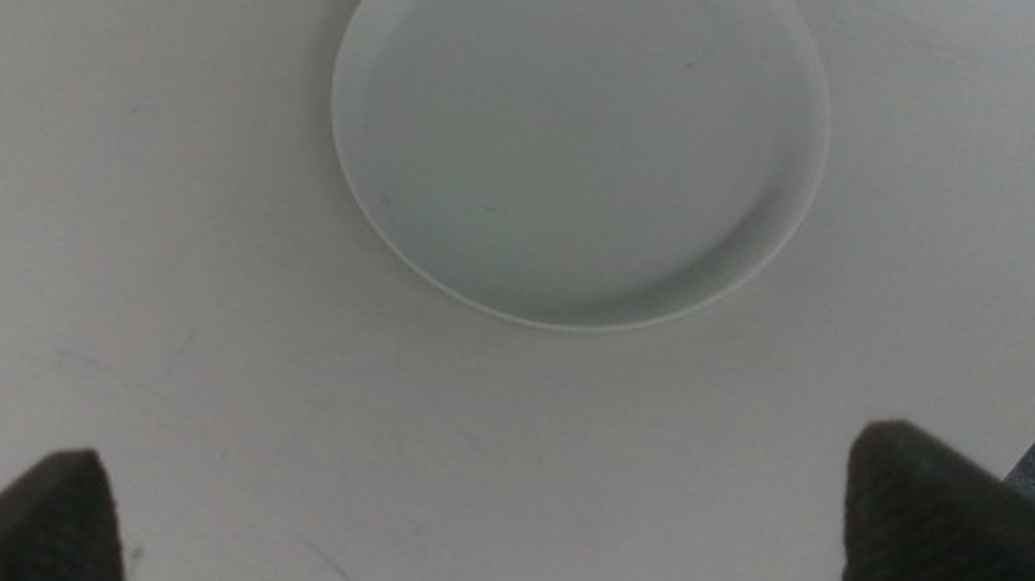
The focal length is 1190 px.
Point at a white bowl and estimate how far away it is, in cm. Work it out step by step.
Location: (582, 106)
Edge pixels: (331, 110), (830, 110)
Size in pixels = 830 - 331 = 499 px
Actual size: about 19.2 cm
Depth = focal length * actual size / size in pixels = 1190 * 19.2 / 499 = 45.8 cm
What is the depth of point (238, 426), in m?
0.423
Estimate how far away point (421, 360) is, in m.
0.435
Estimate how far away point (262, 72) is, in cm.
48.6
